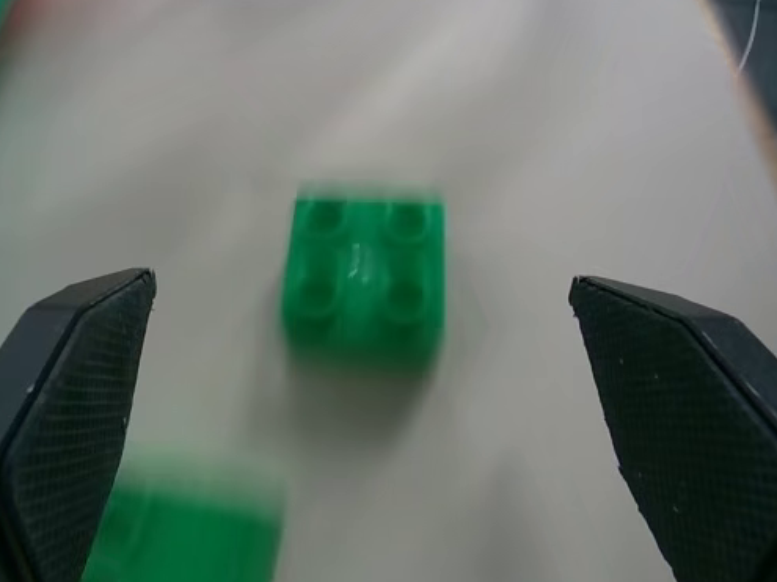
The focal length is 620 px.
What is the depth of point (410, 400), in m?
0.132
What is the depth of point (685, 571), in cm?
7.1
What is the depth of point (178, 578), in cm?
10.0
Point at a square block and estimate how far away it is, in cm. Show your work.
Location: (363, 275)
Edge pixels: (361, 366), (366, 198)
Size in the image = sqrt((366 - 361)**2 + (366 - 198)**2) = 168 px
True size ~ 3.8 cm
Distance from the camera = focal length * true size / size in the image = 620 * 3.8 / 168 = 14.0 cm
